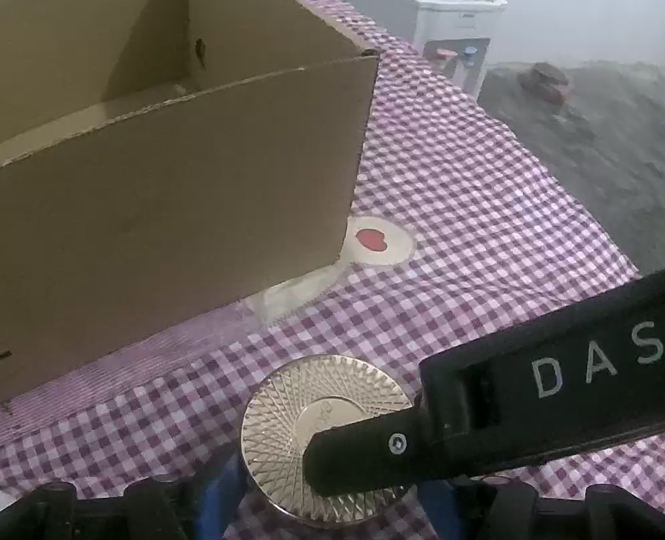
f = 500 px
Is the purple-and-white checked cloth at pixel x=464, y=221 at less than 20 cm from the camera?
No.

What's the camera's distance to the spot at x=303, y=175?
Approximately 18.2 cm.

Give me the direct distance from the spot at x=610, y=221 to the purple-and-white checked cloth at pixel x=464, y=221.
Approximately 103.8 cm.

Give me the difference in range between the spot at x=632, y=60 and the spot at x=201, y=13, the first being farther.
Approximately 144.7 cm.

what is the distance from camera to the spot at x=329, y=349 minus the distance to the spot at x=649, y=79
Approximately -158.5 cm.

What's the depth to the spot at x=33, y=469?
Approximately 15.8 cm.

